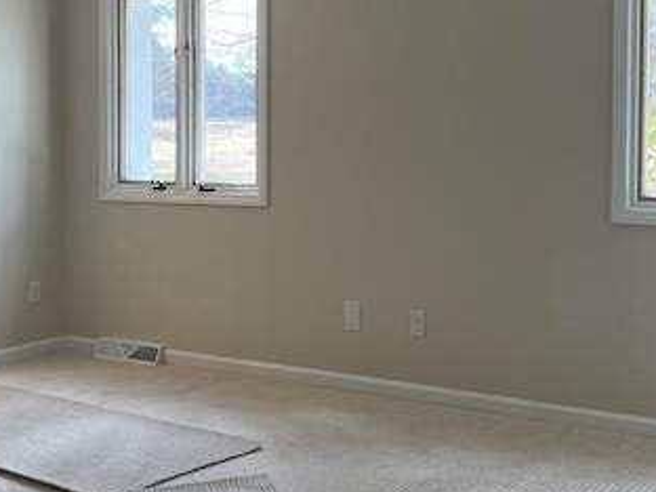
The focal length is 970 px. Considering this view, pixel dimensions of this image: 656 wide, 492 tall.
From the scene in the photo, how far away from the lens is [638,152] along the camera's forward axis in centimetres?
386

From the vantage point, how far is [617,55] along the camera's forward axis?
3.81 m

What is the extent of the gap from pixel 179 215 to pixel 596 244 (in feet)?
7.73

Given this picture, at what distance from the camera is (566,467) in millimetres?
3565

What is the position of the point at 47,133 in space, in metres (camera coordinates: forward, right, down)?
(5.69, -1.61, -0.66)

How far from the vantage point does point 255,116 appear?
5011 millimetres

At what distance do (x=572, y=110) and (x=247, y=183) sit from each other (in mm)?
1870

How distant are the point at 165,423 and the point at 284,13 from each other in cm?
204

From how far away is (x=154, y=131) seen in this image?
548cm

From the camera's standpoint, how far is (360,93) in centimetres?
457

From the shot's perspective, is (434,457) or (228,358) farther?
(228,358)

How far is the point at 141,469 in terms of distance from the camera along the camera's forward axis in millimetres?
3610

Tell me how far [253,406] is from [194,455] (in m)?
0.72

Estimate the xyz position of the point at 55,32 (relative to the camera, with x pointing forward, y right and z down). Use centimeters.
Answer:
(567, -157, -124)

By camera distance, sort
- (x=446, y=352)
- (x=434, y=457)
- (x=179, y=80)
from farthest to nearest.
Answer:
(x=179, y=80), (x=446, y=352), (x=434, y=457)

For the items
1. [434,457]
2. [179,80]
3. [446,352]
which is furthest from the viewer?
[179,80]

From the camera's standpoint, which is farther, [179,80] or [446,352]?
[179,80]

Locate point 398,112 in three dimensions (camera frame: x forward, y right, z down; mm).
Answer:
(4455, 328, -622)

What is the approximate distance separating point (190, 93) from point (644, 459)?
300 centimetres

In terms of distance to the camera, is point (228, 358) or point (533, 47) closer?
point (533, 47)

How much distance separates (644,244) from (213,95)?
2.47m

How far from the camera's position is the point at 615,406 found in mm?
3988

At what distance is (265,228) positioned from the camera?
4.98 m
